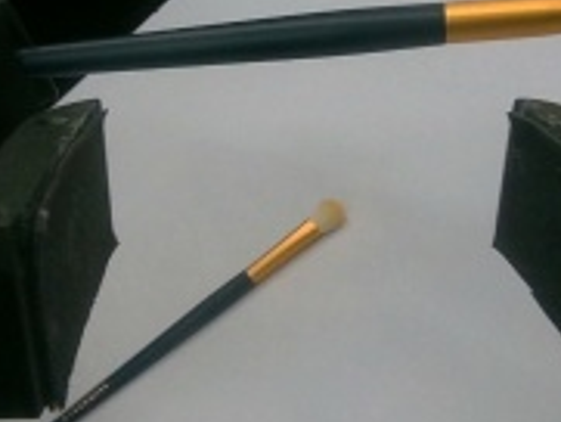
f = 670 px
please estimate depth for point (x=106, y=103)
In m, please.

Looks like 0.455m.

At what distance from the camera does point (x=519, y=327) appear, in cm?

I'd say 21.9cm.

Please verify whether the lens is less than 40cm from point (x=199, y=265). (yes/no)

Yes.

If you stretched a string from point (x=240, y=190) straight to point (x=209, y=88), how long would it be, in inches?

4.2in or so.

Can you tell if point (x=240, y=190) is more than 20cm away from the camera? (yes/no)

Yes.

